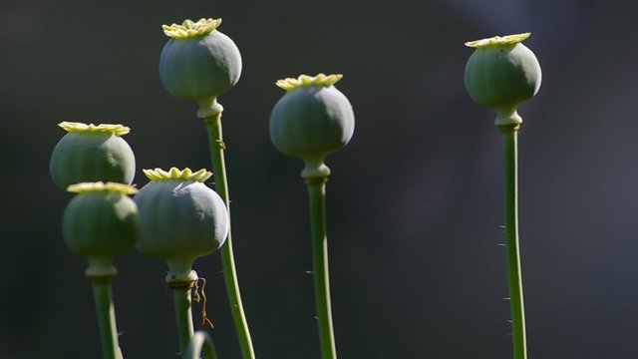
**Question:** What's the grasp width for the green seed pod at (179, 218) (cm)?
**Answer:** ~3.9 cm

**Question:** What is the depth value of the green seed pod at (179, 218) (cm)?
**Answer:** ~73.8 cm

